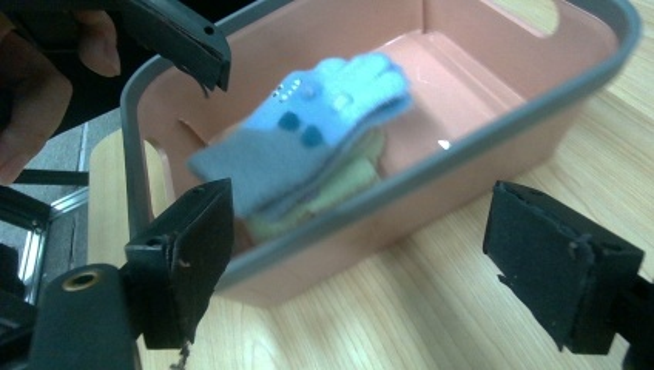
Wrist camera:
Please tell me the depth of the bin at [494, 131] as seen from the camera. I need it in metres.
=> 0.145
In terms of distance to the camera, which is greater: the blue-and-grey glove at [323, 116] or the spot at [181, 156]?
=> spot at [181, 156]
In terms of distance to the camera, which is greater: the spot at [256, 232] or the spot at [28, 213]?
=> spot at [28, 213]
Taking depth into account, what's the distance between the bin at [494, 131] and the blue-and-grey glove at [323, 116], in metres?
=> 0.101
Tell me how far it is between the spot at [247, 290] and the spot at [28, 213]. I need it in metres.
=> 1.535
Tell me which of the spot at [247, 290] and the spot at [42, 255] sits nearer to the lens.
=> spot at [247, 290]
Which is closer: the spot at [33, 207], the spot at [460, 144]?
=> spot at [460, 144]
